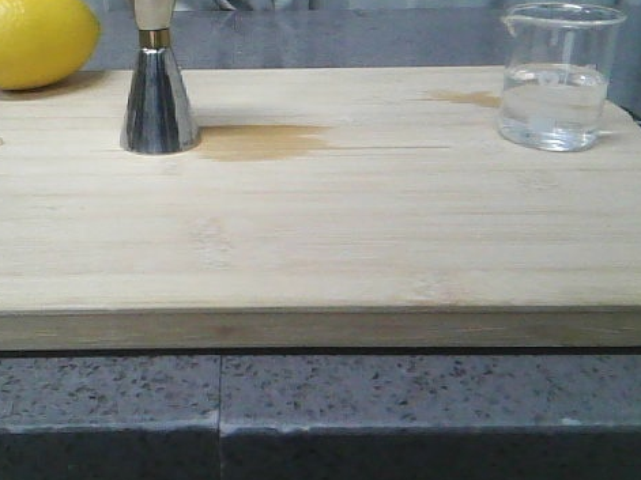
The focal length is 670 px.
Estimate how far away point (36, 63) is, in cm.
38.3
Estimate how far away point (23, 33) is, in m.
0.379
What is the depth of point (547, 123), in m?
0.305
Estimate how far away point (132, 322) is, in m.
0.204
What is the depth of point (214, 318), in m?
0.204
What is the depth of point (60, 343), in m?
0.207
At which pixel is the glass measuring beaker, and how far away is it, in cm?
(554, 91), 30.0 cm
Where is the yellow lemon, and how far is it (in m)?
(15, 36), 0.377 m
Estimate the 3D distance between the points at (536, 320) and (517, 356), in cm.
1.4
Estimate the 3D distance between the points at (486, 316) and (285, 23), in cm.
60.2
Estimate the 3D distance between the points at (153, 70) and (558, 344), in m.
0.204
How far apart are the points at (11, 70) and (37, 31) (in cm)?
2.6
